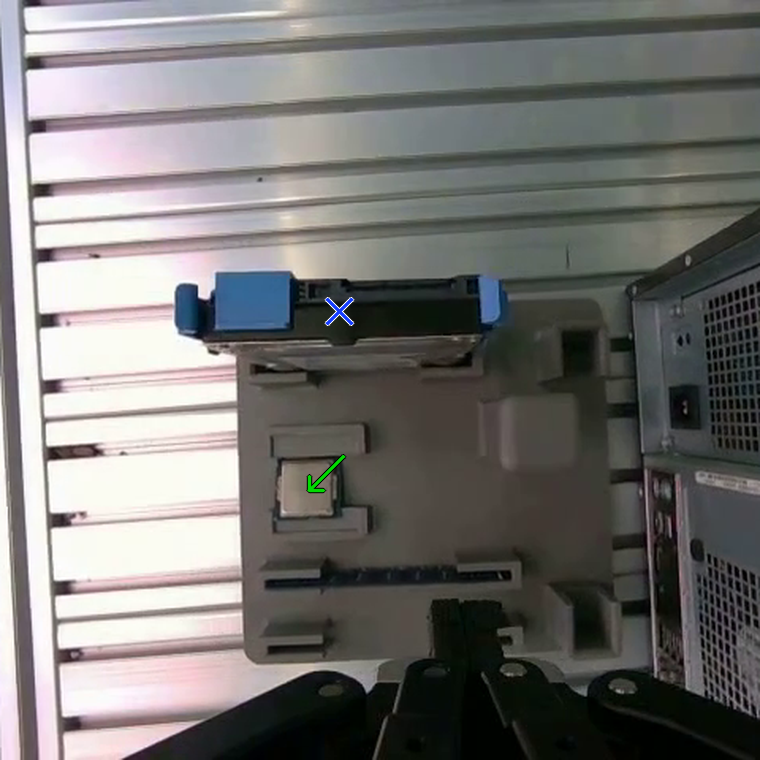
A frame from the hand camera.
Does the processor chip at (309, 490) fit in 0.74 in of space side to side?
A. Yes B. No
B
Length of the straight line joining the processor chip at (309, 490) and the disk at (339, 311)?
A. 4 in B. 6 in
B
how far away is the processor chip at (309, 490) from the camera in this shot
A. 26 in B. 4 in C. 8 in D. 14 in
D
